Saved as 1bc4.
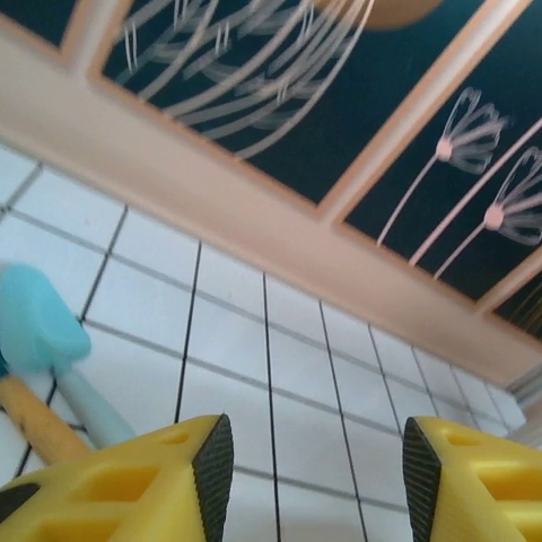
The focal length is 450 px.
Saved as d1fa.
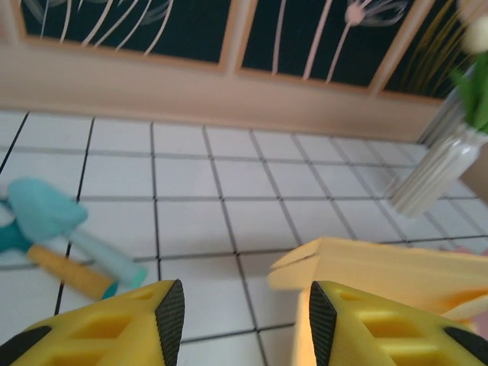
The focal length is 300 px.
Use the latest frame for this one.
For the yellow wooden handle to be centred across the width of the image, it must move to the right.
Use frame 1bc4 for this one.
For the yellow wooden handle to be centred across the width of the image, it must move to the right.
